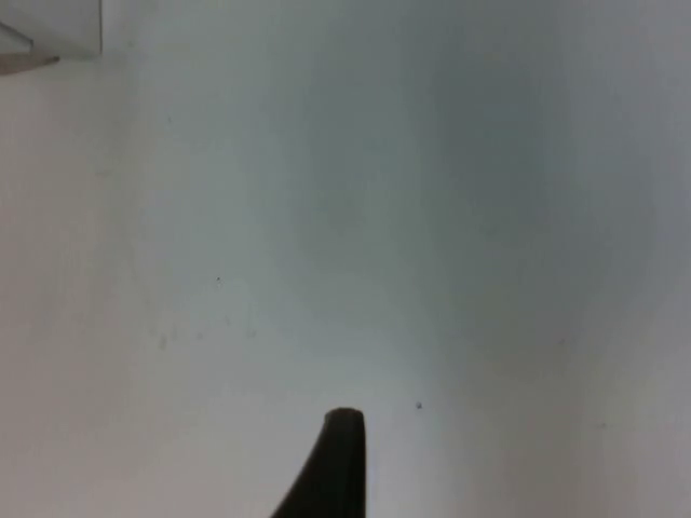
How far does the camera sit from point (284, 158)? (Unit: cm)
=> About 27.7 cm
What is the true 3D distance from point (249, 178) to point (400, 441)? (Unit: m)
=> About 0.128 m
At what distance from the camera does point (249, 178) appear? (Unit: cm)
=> About 27.9 cm
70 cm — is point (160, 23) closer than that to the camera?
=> Yes
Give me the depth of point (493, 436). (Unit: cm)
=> About 27.1 cm
